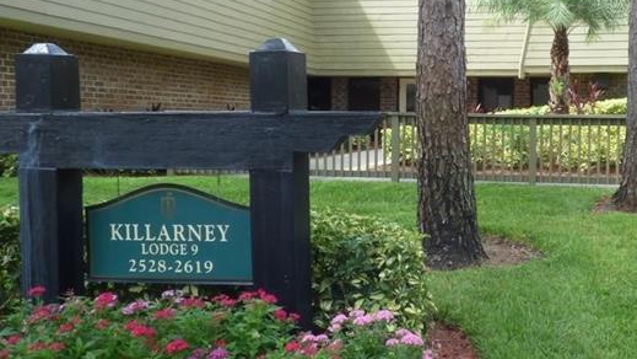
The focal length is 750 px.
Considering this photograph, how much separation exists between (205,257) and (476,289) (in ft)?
7.02

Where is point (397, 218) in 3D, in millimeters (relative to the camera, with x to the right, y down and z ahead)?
(775, 377, 7283)

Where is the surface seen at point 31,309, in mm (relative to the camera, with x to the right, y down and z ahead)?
(-1174, 536, 3347)

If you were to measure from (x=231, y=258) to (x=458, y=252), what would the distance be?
2624mm

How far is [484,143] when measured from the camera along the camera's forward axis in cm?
1049

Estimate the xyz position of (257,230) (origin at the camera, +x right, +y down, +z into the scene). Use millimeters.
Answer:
(-244, 209, 3172)

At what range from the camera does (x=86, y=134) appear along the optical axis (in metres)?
3.37

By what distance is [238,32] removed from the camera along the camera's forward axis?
16.4m

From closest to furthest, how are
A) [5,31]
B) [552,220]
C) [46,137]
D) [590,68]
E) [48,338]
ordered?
1. [48,338]
2. [46,137]
3. [552,220]
4. [5,31]
5. [590,68]

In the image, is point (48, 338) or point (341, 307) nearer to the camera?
point (48, 338)

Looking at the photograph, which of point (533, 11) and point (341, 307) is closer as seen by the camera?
point (341, 307)

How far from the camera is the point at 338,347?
2695 millimetres

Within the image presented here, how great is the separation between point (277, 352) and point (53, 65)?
5.45 ft

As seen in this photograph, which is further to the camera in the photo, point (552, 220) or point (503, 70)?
point (503, 70)

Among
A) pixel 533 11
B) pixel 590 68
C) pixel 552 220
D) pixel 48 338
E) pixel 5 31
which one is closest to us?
pixel 48 338

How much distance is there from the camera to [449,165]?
543 cm

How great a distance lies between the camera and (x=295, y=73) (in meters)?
3.12

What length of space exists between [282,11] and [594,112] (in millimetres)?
8181

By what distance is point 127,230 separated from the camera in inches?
134

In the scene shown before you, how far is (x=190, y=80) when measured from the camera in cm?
1642

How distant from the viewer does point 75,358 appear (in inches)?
110

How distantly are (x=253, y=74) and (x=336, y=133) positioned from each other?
0.42m

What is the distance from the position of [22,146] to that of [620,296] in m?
3.45
